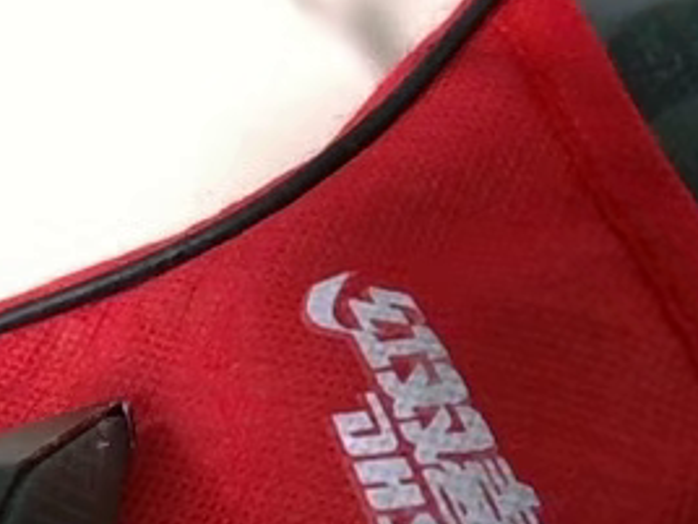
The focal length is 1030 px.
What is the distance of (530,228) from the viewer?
11.1 centimetres

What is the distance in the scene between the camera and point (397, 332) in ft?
0.342

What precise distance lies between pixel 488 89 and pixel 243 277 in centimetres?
3.7

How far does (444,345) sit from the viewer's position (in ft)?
0.339

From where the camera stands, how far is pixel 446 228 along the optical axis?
111mm

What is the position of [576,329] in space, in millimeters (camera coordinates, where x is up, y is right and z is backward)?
(-7, 23, -104)

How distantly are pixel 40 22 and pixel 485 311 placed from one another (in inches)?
3.61

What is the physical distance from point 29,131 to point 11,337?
4.6cm

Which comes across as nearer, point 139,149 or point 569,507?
point 569,507

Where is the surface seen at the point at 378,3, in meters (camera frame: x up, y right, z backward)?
(0.036, 0.004, -0.147)

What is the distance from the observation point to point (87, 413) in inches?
3.83

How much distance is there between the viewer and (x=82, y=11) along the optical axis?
15.9 centimetres

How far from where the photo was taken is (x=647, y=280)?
0.108 m

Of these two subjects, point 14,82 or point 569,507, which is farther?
point 14,82

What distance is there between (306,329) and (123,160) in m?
0.051

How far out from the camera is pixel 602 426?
0.322 ft

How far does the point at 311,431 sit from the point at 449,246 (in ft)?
0.082

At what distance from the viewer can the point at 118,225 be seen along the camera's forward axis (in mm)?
140

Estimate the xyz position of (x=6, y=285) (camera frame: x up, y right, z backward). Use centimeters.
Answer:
(-0.3, -4.6, -13.7)

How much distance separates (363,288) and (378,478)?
2.1cm

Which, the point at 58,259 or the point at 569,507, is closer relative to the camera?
the point at 569,507
